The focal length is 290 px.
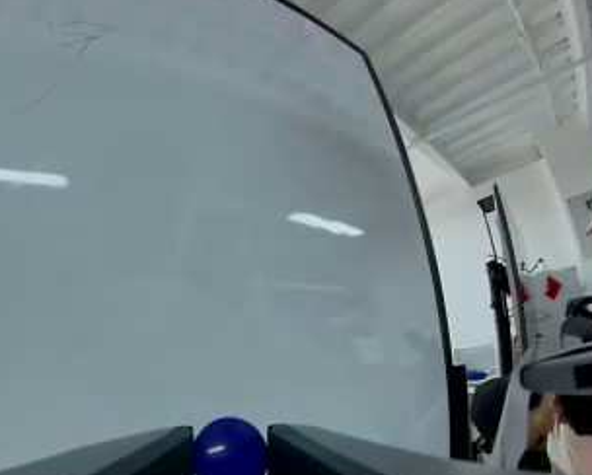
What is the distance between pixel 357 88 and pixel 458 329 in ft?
9.717

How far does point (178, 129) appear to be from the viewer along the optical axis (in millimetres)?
198

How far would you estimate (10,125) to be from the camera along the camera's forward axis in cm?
11.8

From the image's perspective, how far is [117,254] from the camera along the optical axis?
0.457 feet

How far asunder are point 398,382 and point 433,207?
3.459 metres

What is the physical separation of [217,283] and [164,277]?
0.034 metres

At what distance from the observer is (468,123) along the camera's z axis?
8.297 feet

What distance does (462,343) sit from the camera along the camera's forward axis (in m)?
2.686

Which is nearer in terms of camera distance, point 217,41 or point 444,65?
point 217,41

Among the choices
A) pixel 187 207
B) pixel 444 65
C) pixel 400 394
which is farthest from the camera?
pixel 444 65

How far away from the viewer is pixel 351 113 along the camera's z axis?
1.319 feet

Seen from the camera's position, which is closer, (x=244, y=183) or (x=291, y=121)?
(x=244, y=183)

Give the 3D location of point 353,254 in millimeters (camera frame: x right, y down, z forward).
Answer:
(54, 15, 283)

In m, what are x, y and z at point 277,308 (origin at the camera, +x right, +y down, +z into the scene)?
(-0.012, 0.049, 0.200)

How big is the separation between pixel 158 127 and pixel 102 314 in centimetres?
13.5

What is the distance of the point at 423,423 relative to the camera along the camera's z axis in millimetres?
283

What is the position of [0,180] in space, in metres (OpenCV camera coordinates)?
(-0.151, -0.037, 0.106)

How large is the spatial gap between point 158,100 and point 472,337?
3.199m

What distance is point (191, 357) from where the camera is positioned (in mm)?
147

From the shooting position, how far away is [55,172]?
129 millimetres

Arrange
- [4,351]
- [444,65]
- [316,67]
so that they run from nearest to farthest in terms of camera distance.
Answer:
[4,351] < [316,67] < [444,65]

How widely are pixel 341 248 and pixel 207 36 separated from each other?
0.818 feet

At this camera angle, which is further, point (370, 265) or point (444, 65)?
point (444, 65)
